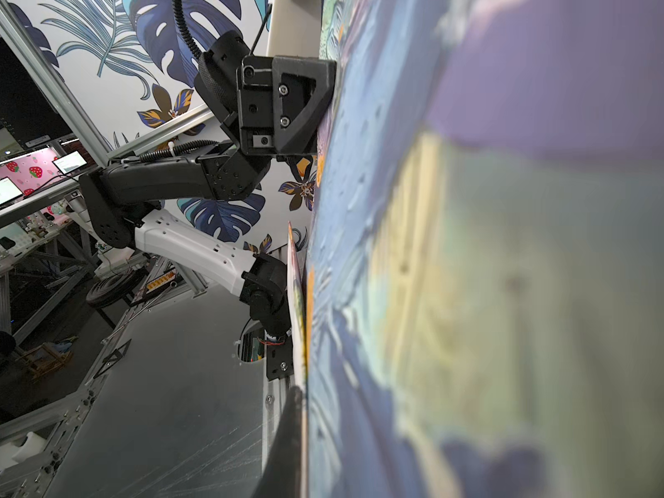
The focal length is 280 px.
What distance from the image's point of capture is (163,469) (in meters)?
0.412

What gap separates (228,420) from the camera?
0.442m

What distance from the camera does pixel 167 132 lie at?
1.929 feet

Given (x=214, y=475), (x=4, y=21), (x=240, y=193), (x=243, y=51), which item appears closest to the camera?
(x=243, y=51)

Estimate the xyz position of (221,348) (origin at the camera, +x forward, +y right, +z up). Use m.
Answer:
(0.571, -0.236, -0.195)

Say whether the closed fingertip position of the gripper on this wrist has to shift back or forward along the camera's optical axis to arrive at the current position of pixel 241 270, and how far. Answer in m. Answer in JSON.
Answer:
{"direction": "forward", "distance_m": 0.352}

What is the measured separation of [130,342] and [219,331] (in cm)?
29.8

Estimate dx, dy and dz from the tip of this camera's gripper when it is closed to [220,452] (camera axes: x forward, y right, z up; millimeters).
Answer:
(309, -159, -233)

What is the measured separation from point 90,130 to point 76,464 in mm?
609

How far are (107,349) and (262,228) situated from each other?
52.2 centimetres

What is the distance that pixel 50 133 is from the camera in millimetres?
627

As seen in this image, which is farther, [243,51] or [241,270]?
[241,270]

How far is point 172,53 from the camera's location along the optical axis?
1.774ft

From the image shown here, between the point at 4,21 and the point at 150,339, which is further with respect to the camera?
the point at 150,339

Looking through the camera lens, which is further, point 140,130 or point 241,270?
point 140,130

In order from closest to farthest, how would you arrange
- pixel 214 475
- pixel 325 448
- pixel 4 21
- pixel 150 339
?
pixel 325 448 → pixel 214 475 → pixel 4 21 → pixel 150 339

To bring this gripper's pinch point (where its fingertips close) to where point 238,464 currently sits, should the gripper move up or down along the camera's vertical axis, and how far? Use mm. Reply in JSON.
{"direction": "down", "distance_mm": 233}

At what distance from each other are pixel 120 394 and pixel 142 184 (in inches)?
18.30

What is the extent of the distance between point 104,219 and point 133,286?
1.310m

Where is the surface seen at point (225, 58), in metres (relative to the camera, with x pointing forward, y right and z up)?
(0.260, -0.104, 0.173)

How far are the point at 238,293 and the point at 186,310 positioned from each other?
0.371 m

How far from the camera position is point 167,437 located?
451 mm

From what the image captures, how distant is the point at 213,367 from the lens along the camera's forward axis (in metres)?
0.538

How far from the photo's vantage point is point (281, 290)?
18.35 inches

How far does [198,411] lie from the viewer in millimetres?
469

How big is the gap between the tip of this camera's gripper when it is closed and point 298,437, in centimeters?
2.6

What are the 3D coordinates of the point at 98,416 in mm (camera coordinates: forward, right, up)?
(536, -480, -322)
